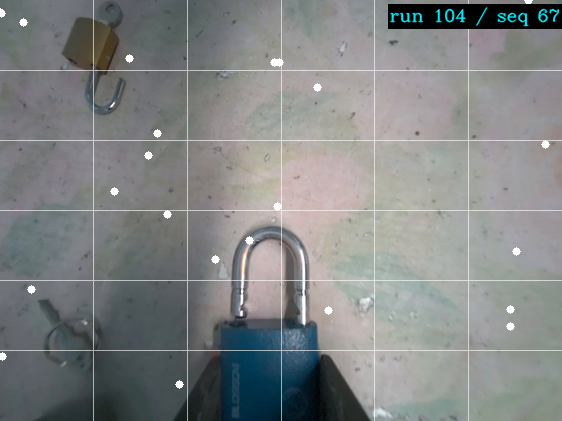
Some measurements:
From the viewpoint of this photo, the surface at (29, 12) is 14 centimeters away.
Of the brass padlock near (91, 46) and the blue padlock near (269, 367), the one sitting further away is the brass padlock.
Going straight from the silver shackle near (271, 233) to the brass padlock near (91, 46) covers 12 centimeters.
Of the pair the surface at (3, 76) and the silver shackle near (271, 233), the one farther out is the surface at (3, 76).
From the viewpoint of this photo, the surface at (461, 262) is 10 centimeters away.
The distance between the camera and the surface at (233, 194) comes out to 11 centimeters.
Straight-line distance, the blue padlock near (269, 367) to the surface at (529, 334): 10 centimeters.
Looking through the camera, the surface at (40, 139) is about 12 centimeters away.
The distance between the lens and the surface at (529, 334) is 9 centimeters.
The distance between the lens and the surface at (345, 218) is 11 centimeters.
